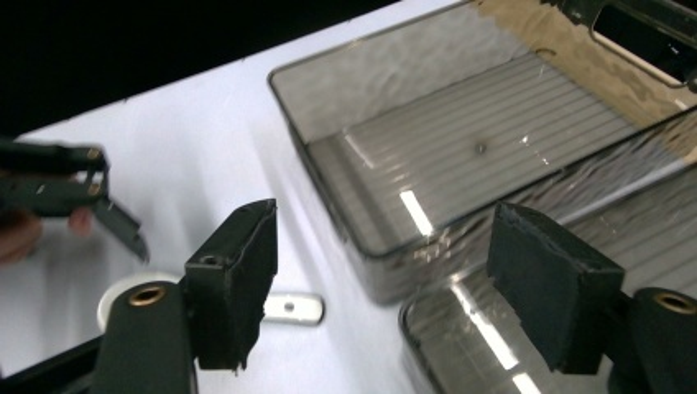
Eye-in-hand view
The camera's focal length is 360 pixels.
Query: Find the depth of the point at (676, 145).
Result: 223 millimetres
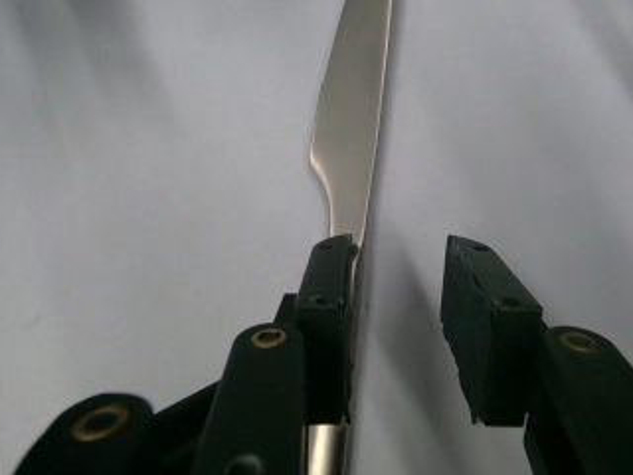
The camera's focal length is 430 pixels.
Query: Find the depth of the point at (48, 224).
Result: 150 millimetres
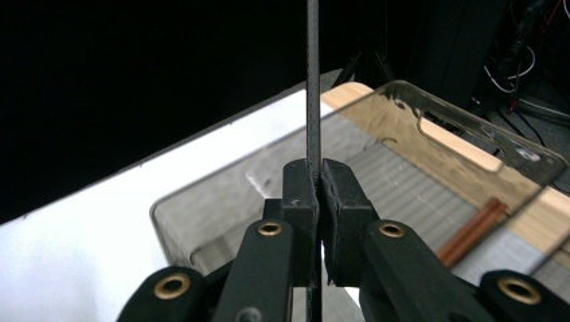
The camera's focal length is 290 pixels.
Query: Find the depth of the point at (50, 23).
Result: 848 millimetres
